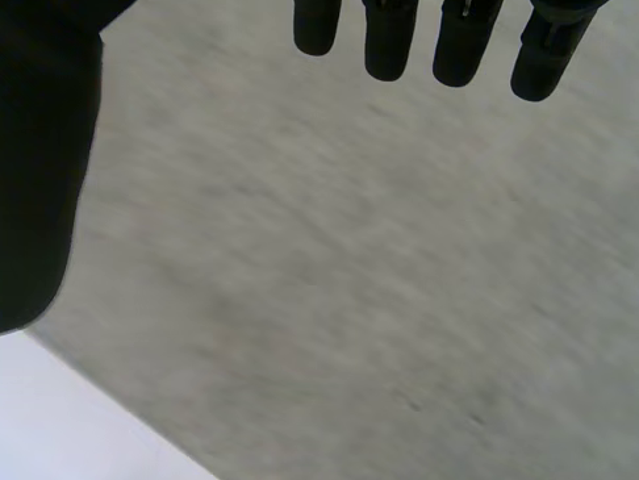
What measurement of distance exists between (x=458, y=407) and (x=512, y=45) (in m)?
0.41

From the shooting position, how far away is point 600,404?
60.2 centimetres

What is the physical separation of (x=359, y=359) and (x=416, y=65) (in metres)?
0.34

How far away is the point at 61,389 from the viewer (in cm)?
52.4

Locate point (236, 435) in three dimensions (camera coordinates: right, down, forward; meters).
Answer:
(-0.098, 0.229, 0.592)

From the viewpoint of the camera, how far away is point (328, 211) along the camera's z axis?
587 millimetres

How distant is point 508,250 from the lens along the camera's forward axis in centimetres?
59.4

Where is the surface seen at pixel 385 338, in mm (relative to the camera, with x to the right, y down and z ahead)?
(75, 113, 593)

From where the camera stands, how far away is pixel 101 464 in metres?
0.46

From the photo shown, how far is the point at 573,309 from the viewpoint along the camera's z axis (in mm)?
598

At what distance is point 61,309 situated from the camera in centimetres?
58.2

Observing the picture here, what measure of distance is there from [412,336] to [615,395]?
9.66 inches

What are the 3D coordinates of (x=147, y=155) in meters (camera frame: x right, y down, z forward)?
(-0.194, -0.095, 0.579)

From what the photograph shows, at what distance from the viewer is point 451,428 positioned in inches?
23.58

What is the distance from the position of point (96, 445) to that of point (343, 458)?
10.84 inches

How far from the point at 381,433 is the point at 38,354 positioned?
0.40 m

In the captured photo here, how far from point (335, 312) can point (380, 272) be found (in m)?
0.07

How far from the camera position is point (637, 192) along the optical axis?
595 mm
